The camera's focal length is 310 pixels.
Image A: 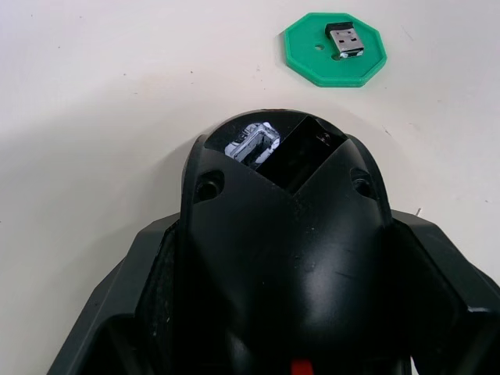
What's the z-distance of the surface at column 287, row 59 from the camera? 0.147 meters
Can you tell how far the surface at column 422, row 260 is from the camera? 0.070 meters
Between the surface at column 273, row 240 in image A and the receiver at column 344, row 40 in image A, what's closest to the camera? The surface at column 273, row 240 in image A
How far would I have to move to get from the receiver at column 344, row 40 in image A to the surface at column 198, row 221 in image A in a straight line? 0.120 meters
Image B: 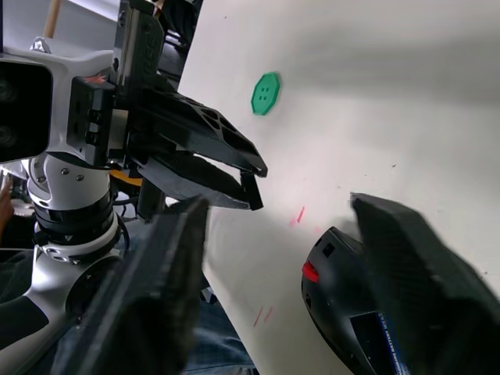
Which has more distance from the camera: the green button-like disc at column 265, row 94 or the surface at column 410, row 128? The green button-like disc at column 265, row 94
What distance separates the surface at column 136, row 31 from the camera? 0.133 meters
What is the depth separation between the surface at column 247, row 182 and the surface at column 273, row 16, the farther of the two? 0.231 meters
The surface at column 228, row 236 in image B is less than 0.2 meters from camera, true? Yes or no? No
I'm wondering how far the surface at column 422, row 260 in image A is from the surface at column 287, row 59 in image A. 0.112 meters
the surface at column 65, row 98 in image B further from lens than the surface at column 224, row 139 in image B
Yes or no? Yes
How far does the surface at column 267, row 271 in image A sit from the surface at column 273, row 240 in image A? 0.008 meters
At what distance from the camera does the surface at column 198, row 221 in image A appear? 0.078 meters
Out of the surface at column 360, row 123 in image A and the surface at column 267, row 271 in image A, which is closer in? The surface at column 267, row 271 in image A
